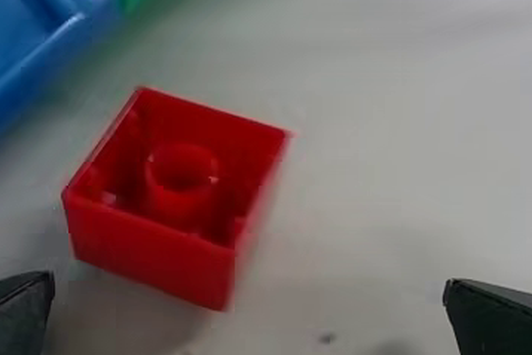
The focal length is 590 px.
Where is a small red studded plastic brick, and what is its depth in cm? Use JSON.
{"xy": [162, 201], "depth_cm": 10.7}
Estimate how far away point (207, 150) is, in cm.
11.6
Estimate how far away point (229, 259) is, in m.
0.100
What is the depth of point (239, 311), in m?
0.117
